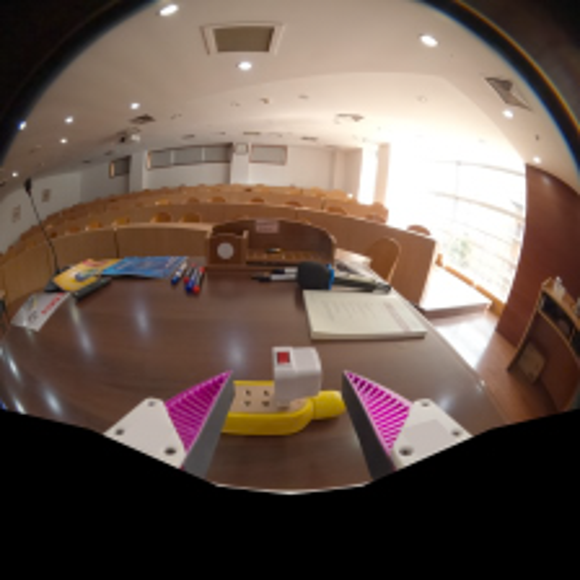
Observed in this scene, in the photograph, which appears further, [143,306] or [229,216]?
[229,216]

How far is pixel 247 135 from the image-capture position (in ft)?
15.44

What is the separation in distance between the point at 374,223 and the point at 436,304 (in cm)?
130.5

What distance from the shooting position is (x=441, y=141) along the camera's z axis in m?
2.59

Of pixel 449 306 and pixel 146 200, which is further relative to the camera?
pixel 146 200

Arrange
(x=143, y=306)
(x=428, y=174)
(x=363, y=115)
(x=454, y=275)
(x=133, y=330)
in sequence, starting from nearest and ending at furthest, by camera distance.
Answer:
(x=133, y=330) → (x=143, y=306) → (x=363, y=115) → (x=454, y=275) → (x=428, y=174)

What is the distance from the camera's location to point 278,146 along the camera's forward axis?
5854mm

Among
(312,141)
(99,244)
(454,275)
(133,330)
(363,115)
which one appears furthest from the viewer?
(312,141)

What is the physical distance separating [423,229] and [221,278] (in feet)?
9.48

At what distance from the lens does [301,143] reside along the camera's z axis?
5.49 metres

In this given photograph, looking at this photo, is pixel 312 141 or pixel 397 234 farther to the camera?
pixel 312 141

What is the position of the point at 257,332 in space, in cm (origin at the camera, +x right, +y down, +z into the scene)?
(-6.0, 8.0, 40.7)

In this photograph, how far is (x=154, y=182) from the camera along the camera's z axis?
5.76 m

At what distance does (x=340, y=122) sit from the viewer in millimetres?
3274

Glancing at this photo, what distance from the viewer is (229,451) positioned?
19.3 centimetres

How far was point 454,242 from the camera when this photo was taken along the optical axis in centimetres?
373.7

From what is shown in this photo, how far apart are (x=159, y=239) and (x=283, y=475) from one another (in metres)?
2.56

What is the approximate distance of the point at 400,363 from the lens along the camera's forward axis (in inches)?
13.58

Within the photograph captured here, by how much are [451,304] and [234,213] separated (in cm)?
331.2

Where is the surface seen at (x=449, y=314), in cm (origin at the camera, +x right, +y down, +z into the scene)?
(213.7, 34.3, 248.0)

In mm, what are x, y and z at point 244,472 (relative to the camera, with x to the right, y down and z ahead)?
(-47, 191, 172)

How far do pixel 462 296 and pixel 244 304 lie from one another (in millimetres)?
3595

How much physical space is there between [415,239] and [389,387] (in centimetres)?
233.7
